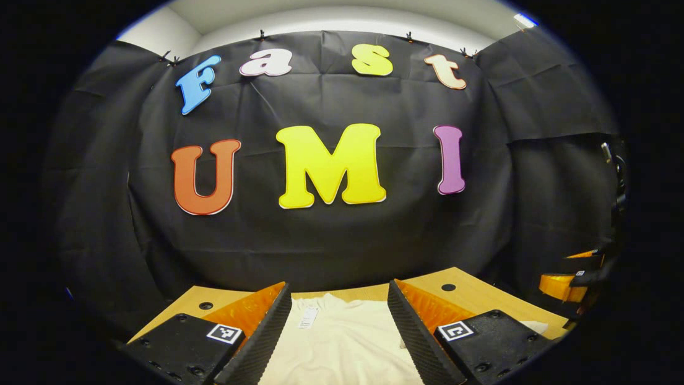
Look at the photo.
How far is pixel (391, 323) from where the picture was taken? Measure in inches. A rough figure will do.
14 in.
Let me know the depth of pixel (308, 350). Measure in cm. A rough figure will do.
27 cm or so.
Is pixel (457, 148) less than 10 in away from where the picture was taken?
No
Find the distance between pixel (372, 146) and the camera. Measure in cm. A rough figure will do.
It's 62 cm away.
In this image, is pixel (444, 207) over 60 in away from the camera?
No
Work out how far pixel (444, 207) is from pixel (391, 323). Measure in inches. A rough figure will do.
It comes to 19 in.
